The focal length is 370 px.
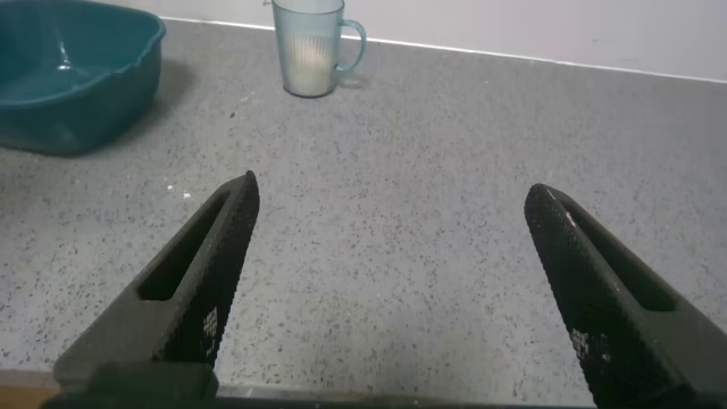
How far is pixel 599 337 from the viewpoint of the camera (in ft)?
0.272

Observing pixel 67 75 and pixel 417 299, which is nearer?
pixel 417 299

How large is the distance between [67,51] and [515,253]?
56.6 cm

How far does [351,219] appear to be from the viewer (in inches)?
13.71

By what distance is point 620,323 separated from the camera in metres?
0.076

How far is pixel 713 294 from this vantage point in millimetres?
326

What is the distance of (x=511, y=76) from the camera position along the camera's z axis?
58.2cm

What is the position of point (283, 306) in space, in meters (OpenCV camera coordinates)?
(-0.059, 0.075, 0.282)

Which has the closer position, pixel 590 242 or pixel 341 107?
pixel 590 242

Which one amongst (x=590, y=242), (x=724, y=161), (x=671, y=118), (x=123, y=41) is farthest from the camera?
(x=671, y=118)

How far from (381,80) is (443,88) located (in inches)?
3.61

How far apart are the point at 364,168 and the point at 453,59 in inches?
12.76

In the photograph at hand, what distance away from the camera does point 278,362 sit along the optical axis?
253 millimetres

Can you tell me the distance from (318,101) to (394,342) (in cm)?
32.6

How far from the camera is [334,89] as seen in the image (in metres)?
0.505

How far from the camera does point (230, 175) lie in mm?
374

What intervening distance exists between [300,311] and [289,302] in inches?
0.47

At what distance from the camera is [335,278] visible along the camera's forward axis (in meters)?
0.303

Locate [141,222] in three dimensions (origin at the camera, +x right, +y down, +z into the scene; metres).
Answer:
(-0.194, 0.012, 0.323)

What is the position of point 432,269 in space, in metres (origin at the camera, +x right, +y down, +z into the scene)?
(0.061, 0.053, 0.318)

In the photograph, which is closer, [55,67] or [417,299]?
[417,299]

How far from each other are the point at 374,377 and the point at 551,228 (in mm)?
188

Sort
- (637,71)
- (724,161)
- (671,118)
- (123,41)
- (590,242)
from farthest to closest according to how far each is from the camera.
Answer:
(637,71), (671,118), (724,161), (123,41), (590,242)
